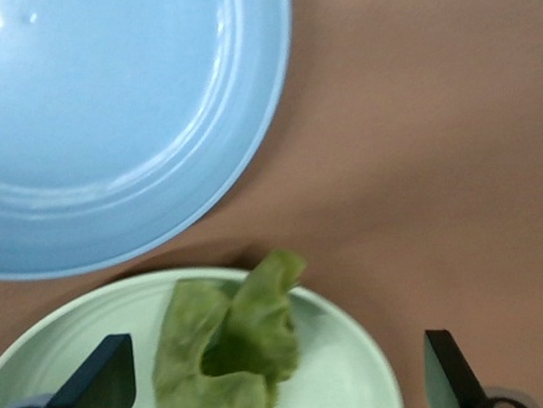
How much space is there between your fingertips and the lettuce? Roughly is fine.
7 centimeters
